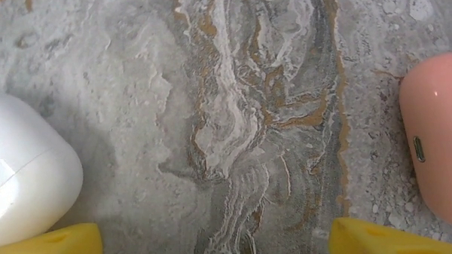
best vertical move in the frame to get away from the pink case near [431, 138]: down
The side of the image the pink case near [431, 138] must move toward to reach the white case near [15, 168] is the left.
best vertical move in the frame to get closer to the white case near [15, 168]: up
